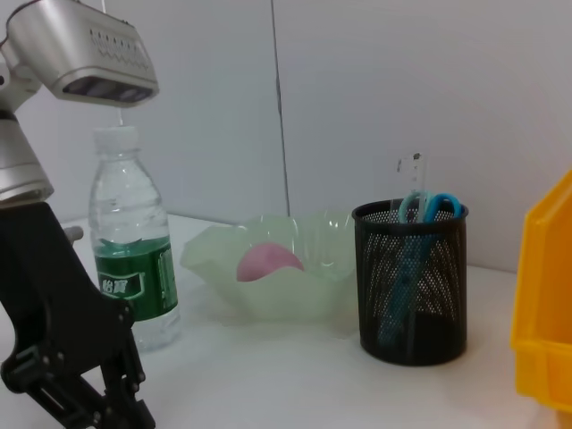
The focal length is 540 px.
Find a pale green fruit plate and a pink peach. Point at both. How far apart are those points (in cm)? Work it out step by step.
Pale green fruit plate: at (295, 285), depth ~ 42.6 cm
Pink peach: at (266, 263), depth ~ 48.7 cm
Difference in the image plane ~ 2.8 cm
Depth difference = 48.7 - 42.6 = 6.1 cm
Straight-line distance = sqrt(difference in the image plane**2 + depth difference**2) = sqrt(2.8**2 + 6.1**2) = 6.7 cm
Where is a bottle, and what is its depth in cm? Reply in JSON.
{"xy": [132, 258], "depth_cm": 41.3}
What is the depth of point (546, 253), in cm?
29.4
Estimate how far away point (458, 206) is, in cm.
39.5
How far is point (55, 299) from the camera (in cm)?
26.1
